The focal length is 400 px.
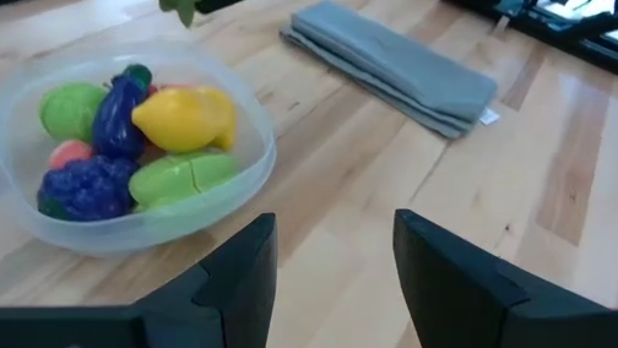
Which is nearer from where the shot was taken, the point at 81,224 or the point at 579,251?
the point at 81,224

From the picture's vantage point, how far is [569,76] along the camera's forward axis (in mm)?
533

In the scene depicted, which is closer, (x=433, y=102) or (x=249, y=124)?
(x=249, y=124)

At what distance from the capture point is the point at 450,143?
39.0 cm

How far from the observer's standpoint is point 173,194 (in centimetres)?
23.9

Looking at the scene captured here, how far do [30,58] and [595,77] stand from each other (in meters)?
0.677

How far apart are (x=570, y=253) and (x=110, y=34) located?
1.550 ft

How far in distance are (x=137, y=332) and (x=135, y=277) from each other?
233 millimetres

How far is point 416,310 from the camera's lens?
0.299 feet

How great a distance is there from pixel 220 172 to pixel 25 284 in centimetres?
13.1

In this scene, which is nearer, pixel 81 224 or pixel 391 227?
pixel 81 224

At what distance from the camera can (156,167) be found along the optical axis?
0.813ft

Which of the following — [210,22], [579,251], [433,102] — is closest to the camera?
[579,251]

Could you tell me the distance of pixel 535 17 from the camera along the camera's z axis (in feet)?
1.913

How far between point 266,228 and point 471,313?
0.046m

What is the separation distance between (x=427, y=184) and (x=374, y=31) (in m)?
0.224

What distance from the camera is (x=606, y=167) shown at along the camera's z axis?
16.33 inches

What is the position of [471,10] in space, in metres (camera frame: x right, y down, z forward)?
(0.252, -0.255, 0.613)

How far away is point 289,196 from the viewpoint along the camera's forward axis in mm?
310

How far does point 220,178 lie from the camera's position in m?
0.259

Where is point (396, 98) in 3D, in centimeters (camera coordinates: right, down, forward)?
(9.1, -7.9, 41.5)

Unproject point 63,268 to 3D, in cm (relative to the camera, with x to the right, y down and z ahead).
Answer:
(-15.0, 5.8, 23.8)

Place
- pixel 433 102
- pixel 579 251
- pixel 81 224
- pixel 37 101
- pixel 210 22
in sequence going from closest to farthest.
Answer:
pixel 81 224 < pixel 37 101 < pixel 579 251 < pixel 433 102 < pixel 210 22
